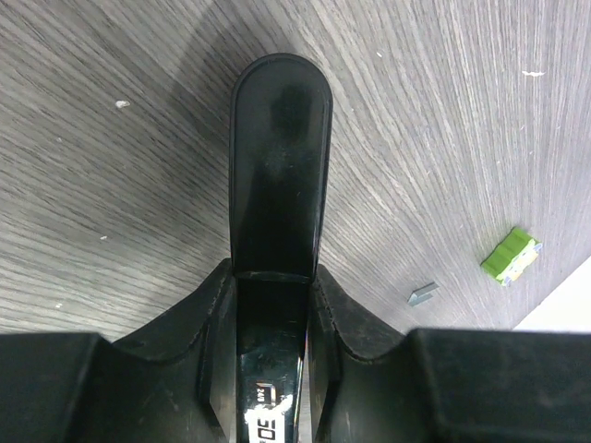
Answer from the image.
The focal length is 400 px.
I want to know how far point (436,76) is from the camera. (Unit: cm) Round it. Approx. 18 centimetres
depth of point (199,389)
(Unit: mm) Approx. 70 millimetres
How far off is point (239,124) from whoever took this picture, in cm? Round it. Approx. 11 centimetres
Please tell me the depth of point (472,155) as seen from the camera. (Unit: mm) Approx. 242 millimetres
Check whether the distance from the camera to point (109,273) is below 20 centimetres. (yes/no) Yes
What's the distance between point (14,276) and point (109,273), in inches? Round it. Approx. 1 inch
